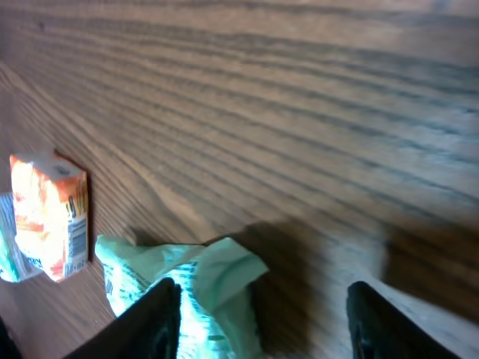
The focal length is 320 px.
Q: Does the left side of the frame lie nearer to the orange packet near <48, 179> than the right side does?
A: yes
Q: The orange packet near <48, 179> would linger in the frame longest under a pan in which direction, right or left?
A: left
